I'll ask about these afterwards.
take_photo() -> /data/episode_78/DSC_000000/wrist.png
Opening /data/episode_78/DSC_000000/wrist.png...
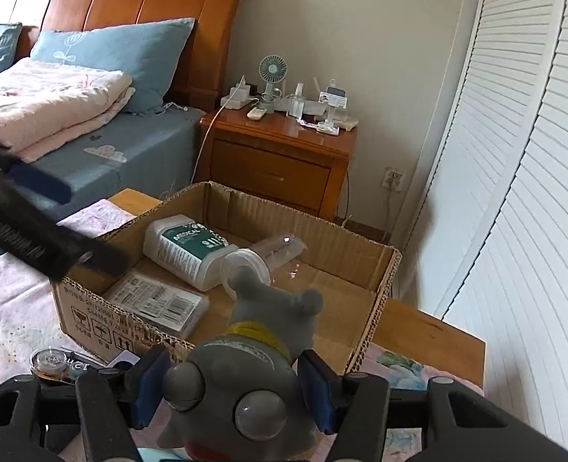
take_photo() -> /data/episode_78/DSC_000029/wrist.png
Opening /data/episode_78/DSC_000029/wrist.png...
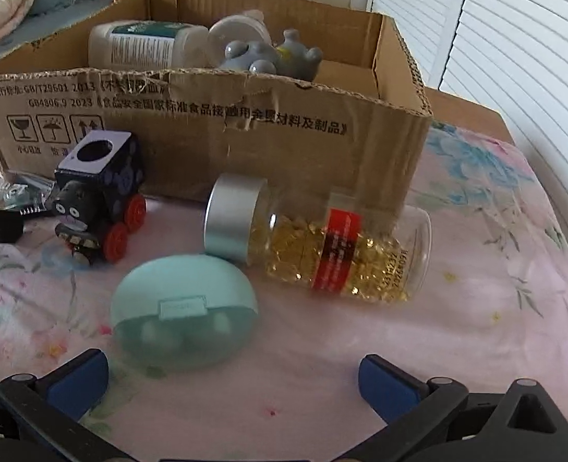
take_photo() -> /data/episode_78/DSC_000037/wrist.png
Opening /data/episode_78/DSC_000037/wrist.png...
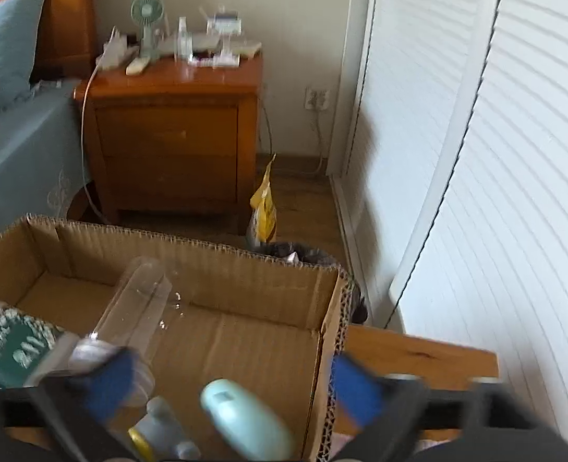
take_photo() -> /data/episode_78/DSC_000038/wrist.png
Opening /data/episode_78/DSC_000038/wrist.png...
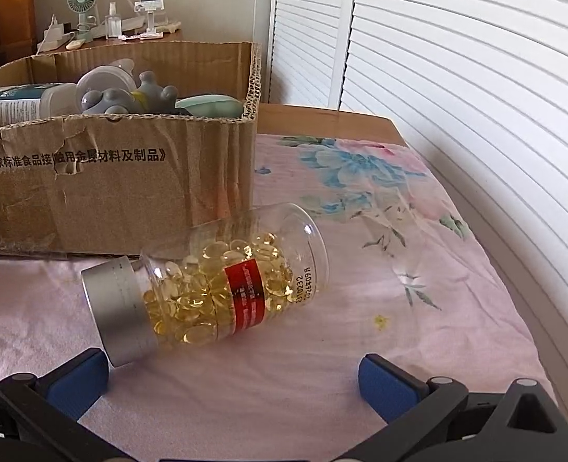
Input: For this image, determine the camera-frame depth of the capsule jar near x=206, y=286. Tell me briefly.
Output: Depth: 13.9 cm.
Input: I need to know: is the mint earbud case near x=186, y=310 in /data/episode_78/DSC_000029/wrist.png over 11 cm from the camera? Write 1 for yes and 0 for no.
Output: 1
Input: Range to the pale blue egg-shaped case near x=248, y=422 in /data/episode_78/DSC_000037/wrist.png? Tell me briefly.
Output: Somewhere near 18.8 cm.
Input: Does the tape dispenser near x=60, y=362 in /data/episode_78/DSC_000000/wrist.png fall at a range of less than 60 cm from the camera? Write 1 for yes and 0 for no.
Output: 1
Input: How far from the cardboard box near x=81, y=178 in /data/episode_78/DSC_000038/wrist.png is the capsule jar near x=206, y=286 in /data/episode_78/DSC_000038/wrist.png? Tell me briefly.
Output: They're about 7.9 cm apart.
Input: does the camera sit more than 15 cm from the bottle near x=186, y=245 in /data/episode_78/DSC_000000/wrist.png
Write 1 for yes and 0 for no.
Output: 1
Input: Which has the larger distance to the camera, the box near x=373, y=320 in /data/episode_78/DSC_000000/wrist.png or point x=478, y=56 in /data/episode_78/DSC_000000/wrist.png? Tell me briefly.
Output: Point x=478, y=56 in /data/episode_78/DSC_000000/wrist.png, I'd say.
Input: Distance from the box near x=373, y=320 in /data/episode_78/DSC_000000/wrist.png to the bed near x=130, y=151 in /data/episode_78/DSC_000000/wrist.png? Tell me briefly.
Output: Around 82.6 cm, point to point.
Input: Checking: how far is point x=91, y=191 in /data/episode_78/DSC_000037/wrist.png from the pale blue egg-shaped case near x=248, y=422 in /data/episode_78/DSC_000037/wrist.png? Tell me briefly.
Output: Somewhere around 105.1 cm.
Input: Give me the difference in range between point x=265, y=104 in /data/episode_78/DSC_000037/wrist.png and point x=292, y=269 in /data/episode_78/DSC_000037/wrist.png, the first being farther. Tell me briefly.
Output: Approximately 107.5 cm.
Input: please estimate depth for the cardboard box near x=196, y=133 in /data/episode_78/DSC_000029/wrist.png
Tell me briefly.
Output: Its depth is about 17.4 cm.
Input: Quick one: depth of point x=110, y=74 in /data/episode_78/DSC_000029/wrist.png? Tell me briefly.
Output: About 15.8 cm.
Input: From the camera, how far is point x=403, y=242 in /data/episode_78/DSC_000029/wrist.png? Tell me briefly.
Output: Around 20.8 cm.
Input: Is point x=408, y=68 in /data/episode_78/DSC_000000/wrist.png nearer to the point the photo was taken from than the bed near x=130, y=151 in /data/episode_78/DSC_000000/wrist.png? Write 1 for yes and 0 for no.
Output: 0
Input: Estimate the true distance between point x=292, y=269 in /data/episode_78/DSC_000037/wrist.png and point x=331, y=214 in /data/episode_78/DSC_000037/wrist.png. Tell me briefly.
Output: My estimate is 111.2 cm.
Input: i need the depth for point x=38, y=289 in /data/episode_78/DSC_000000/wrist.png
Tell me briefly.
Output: Roughly 35.4 cm from the viewpoint.
